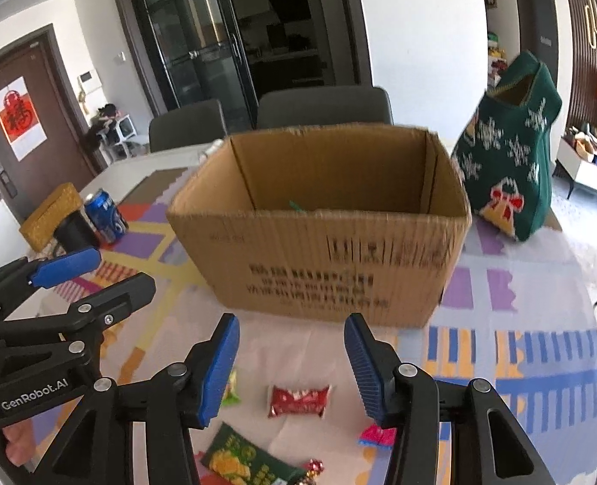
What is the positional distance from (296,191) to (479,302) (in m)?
0.26

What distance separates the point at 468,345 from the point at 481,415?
21.3 centimetres

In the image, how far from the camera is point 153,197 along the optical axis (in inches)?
22.27

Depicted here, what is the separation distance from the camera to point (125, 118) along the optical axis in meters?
1.64

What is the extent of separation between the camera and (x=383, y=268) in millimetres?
180

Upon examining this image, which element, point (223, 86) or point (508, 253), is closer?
point (508, 253)

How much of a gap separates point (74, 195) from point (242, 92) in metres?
1.21

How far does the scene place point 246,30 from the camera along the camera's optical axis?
2.73 meters

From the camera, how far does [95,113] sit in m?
1.54

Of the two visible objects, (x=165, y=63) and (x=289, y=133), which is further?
(x=165, y=63)

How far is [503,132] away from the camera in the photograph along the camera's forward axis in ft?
0.75

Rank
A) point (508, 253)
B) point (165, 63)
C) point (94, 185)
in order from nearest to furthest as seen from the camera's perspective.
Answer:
point (508, 253) < point (94, 185) < point (165, 63)

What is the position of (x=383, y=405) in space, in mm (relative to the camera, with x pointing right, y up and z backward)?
(26, -49, -66)

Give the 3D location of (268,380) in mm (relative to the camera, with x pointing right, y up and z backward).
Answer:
(-29, -135, -234)

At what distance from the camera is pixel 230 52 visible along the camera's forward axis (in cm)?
126.1

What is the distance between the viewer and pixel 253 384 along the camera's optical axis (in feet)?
0.76

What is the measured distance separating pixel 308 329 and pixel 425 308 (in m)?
0.12

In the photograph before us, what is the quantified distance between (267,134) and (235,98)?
154.5 cm

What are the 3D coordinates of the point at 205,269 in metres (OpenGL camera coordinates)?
(-0.090, -0.026, -0.243)

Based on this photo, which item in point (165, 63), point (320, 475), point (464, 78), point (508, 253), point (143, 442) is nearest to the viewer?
point (320, 475)

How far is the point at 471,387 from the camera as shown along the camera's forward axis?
6.2cm

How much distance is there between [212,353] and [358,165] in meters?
0.25

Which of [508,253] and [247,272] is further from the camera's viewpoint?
[508,253]
